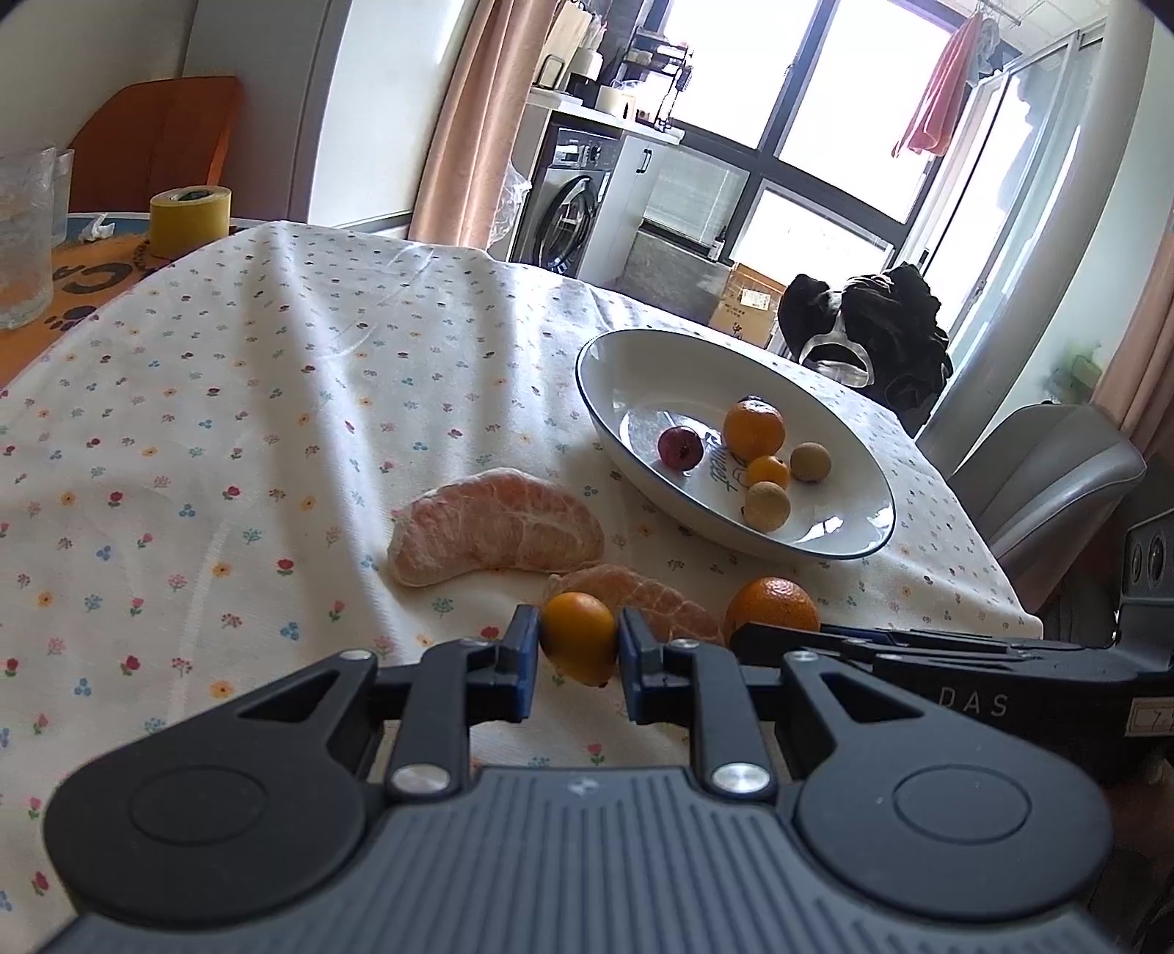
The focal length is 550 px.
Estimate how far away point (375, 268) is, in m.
0.410
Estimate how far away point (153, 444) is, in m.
0.196
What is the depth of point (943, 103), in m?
1.261
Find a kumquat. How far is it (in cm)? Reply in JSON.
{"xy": [578, 637], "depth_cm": 12.9}
